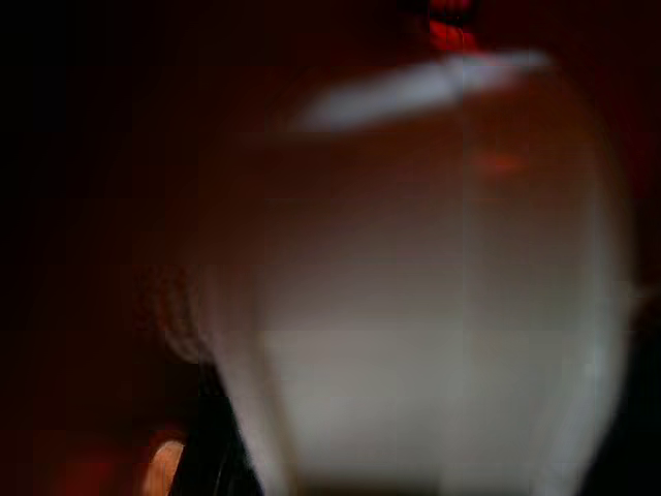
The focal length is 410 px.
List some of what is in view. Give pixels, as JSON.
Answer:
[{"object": "white box", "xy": [422, 311]}]

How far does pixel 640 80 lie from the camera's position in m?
0.135
